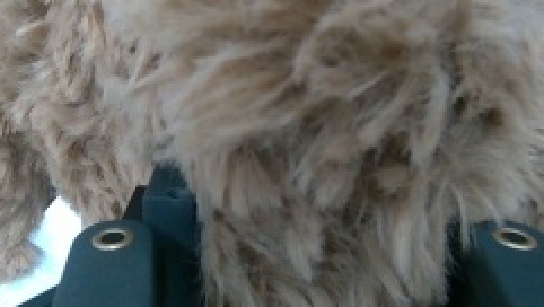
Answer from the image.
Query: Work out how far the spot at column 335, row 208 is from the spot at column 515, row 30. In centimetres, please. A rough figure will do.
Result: 4 cm
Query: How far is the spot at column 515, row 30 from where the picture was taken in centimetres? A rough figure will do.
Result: 8 cm
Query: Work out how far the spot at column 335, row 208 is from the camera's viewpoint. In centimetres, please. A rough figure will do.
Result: 7 cm
